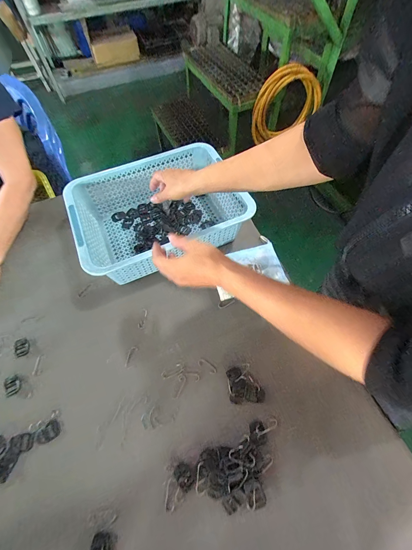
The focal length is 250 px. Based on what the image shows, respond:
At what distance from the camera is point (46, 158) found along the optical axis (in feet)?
2.948

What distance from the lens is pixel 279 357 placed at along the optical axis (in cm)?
50.4

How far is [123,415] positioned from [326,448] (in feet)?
1.205

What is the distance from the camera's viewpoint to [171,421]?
0.464 metres

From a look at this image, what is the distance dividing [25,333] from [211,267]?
1.603 ft

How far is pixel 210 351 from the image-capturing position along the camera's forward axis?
1.729ft

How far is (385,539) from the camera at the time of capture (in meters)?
0.394

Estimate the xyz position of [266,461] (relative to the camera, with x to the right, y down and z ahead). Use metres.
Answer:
(0.103, 0.316, 0.429)

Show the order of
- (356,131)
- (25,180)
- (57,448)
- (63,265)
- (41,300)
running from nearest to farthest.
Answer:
(356,131) → (57,448) → (41,300) → (63,265) → (25,180)

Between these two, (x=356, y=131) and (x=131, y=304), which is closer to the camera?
(x=356, y=131)

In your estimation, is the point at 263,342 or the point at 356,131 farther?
the point at 263,342

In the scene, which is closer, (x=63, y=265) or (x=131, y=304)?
(x=131, y=304)

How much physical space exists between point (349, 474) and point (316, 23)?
1.711 meters

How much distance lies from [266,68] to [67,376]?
2.293 metres

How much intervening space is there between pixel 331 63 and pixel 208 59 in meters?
0.937

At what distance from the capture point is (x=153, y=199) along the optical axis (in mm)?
503

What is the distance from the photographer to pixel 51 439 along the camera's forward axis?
1.512 ft

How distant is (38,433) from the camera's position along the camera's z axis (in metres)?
0.464

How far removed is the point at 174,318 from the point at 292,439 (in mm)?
316

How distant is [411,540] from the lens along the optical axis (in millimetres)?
391

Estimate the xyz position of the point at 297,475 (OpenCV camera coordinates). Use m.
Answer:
(0.153, 0.335, 0.424)

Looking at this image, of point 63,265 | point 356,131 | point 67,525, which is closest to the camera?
point 356,131

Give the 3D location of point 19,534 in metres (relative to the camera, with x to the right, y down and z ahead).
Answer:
(-0.295, 0.410, 0.400)
